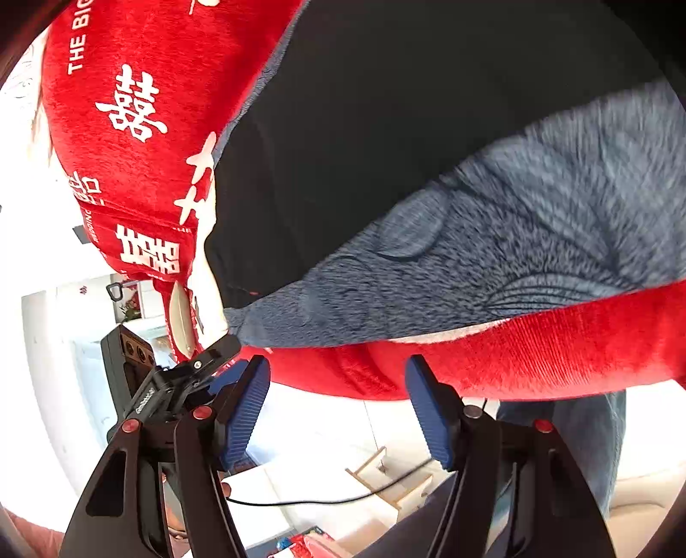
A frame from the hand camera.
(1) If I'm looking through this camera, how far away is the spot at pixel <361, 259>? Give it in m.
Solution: About 0.142 meters.
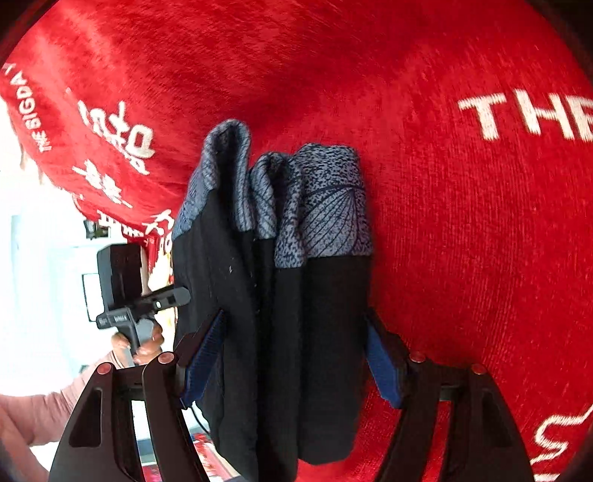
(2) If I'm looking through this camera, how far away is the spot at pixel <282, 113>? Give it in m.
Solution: About 0.174 meters.
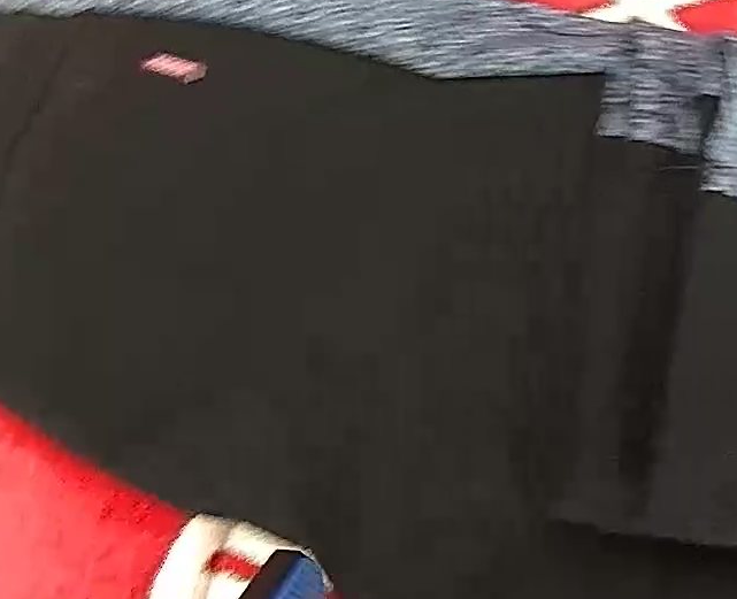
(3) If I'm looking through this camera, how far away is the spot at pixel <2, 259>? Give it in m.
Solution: About 0.242 meters.
